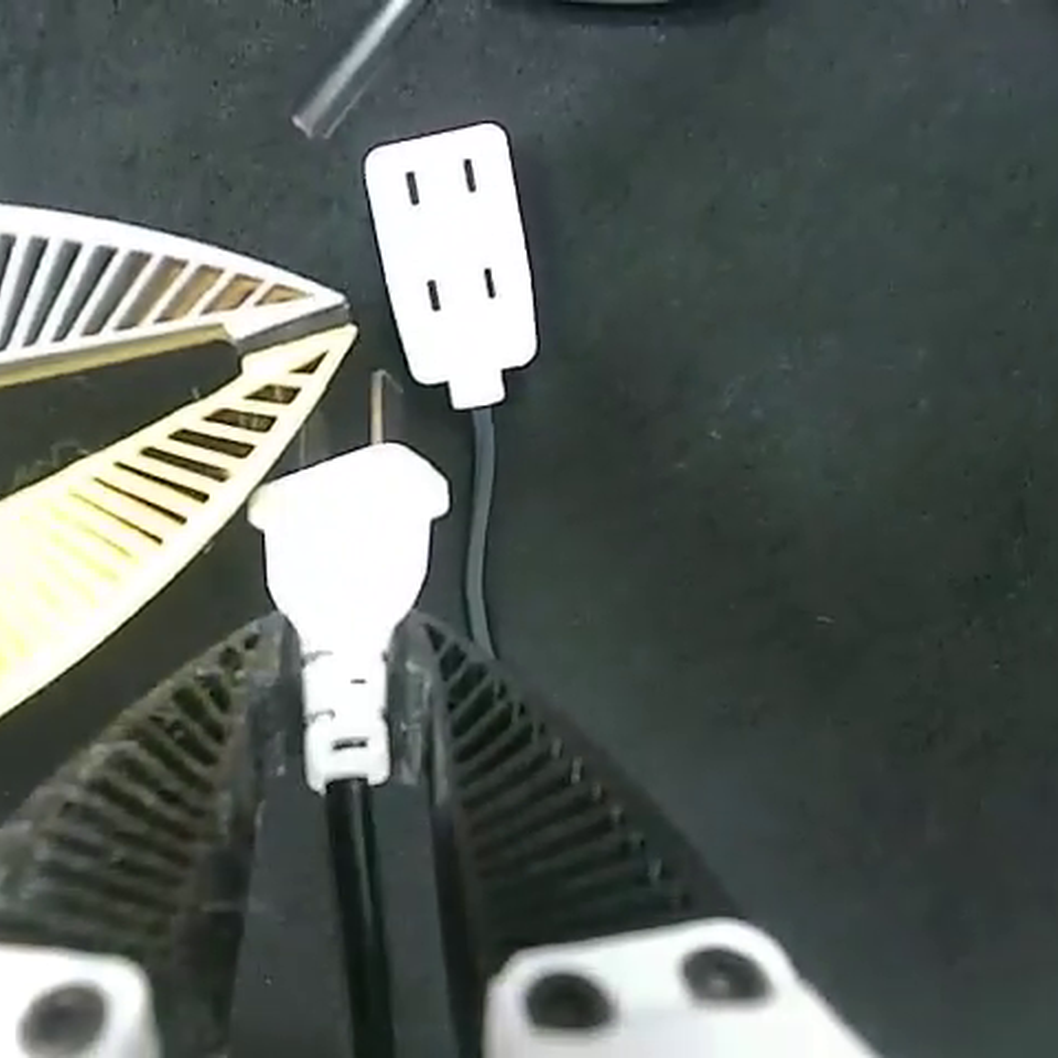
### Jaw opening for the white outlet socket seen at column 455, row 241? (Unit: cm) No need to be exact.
Approximately 3 cm

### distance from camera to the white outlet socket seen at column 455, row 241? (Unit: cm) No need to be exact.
Approximately 20 cm

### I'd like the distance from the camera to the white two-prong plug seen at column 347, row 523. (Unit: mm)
Approximately 128 mm

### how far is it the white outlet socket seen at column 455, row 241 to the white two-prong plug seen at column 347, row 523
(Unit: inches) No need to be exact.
Approximately 4 in

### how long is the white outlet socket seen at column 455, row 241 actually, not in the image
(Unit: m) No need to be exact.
Approximately 0.06 m

